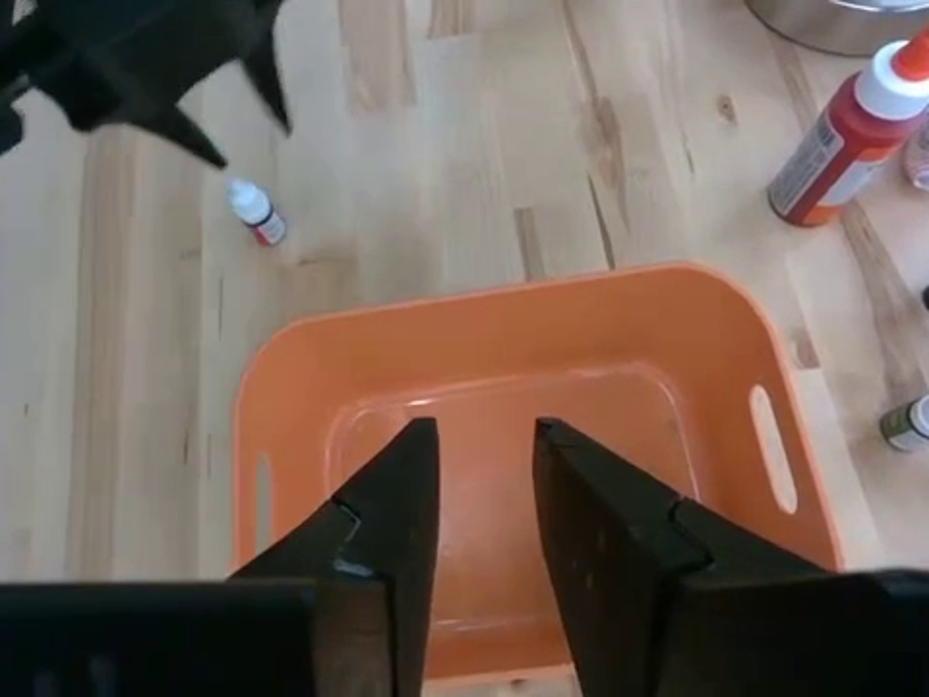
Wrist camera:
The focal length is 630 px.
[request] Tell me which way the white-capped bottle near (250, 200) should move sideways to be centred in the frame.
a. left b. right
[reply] b.
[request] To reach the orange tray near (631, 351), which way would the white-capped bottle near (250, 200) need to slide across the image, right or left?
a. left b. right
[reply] b.
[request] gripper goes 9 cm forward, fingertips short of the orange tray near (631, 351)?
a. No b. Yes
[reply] b.
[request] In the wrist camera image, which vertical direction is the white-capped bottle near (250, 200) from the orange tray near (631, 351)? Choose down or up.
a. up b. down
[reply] a.
